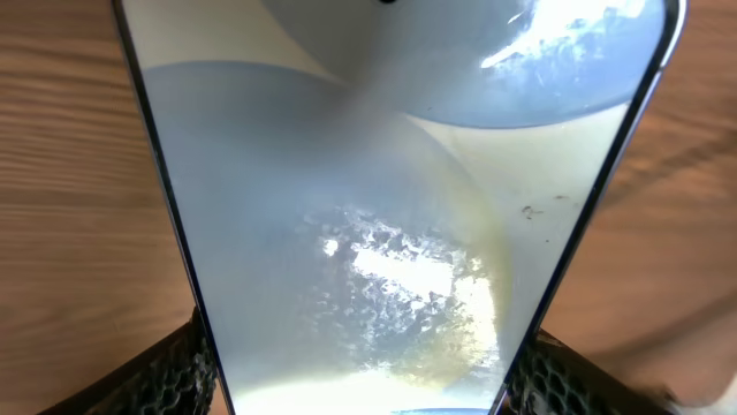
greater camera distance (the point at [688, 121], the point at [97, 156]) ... the point at [688, 121]
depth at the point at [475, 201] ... 0.07 m
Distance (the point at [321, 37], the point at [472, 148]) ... 0.03 m
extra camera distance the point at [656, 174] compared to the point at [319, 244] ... 0.16 m
